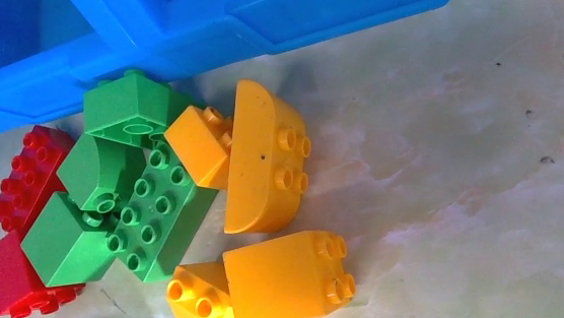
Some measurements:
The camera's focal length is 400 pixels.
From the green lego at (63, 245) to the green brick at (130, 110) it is three inches.
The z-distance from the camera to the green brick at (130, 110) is six inches.
